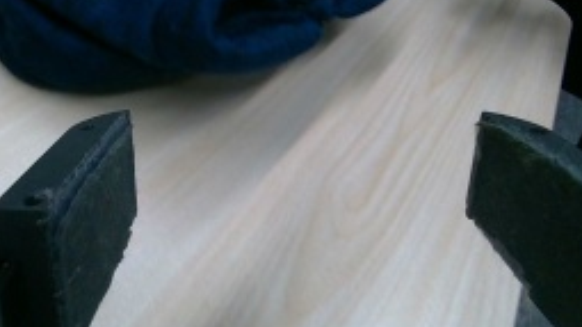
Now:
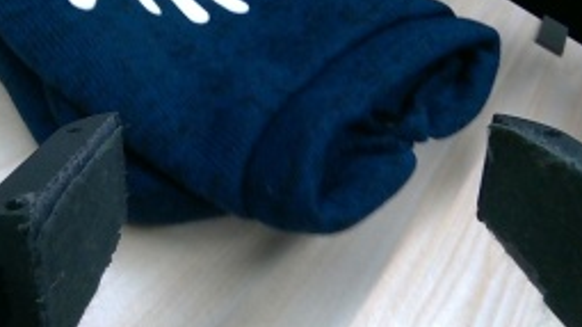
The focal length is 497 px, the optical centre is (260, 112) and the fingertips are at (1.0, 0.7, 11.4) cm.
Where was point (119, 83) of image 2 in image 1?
out of view
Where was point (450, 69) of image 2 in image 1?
out of view
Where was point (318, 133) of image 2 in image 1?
out of view
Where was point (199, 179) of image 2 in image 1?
[116, 31]
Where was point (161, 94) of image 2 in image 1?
out of view
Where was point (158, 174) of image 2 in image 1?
[81, 33]
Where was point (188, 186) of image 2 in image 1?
[107, 39]
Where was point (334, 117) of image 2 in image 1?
out of view
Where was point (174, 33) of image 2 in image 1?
out of view
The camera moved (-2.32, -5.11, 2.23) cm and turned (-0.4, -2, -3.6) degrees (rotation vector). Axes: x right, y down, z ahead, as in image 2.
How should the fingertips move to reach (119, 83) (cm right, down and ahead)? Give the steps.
Match in image 1: out of view, so can't triangulate
Estimated depth ≈ 15.3 cm
Right of the camera = (x − centre x) × depth / focal length = (119 − 260) × 15.3 / 497 = -4.3 cm
Down from the camera = (y − centre y) × depth / focal length = (83 − 112) × 15.3 / 497 = -0.9 cm
From the fingertips = (right, down, depth) − fingertips = (-4.3, -0.9, 15.3) − (1.0, 0.7, 11.4) = (-5.3, -1.6, 3.9) cm
If I closed now, would that point be between the fingertips? no
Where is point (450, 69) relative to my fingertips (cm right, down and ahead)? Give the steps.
Match in image 1: out of view, so can't triangulate
Estimated depth ≈ 22.4 cm
Right of the camera = (x − centre x) × depth / focal length = (450 − 260) × 22.4 / 497 = 8.6 cm
Down from the camera = (y − centre y) × depth / focal length = (69 − 112) × 22.4 / 497 = -1.9 cm
From the fingertips = (right, down, depth) − fingertips = (8.6, -1.9, 22.4) − (1.0, 0.7, 11.4) = (7.6, -2.6, 11.0) cm
If I closed now, would that point be between the fingertips? no
